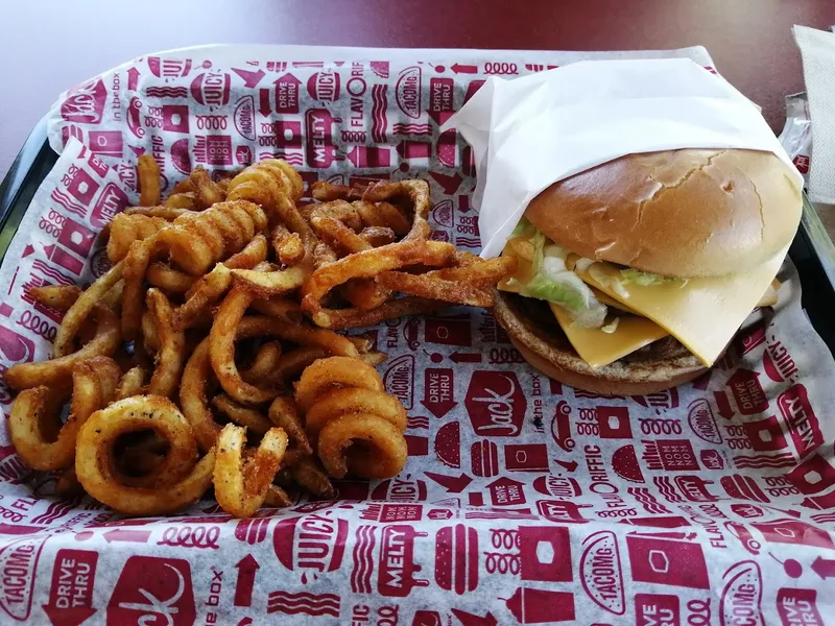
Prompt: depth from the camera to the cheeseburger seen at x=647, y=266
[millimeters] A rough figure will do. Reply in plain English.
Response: Seen from the camera, the cheeseburger seen at x=647, y=266 lies at a depth of 346mm.

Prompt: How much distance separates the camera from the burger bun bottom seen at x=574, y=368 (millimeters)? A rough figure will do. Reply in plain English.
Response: The burger bun bottom seen at x=574, y=368 sits 369mm from the camera.

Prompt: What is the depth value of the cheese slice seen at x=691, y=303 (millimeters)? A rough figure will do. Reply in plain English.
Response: From the viewpoint of this photo, the cheese slice seen at x=691, y=303 is 354mm away.

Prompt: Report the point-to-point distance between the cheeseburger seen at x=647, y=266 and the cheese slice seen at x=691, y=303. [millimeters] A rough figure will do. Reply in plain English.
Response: Taking depth into account, the cheeseburger seen at x=647, y=266 and the cheese slice seen at x=691, y=303 are 26mm apart.

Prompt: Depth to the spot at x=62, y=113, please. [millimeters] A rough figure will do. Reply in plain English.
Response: The image puts the spot at x=62, y=113 at a depth of 421mm.

